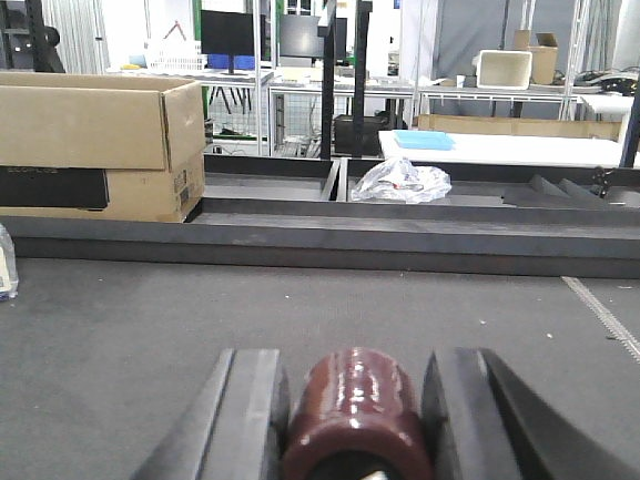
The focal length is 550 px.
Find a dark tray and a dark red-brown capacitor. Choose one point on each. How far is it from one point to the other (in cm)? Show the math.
Dark tray: at (267, 183), depth ~ 168.7 cm
Dark red-brown capacitor: at (357, 422), depth ~ 8.9 cm
Difference in the image plane ~ 33.0 cm
Depth difference = 168.7 - 8.9 = 159.8 cm
Total distance = sqrt(difference in the image plane**2 + depth difference**2) = sqrt(33.0**2 + 159.8**2) = 163.2 cm
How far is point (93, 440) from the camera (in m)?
0.551
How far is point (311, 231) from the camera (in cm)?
92.1
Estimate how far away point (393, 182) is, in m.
1.559
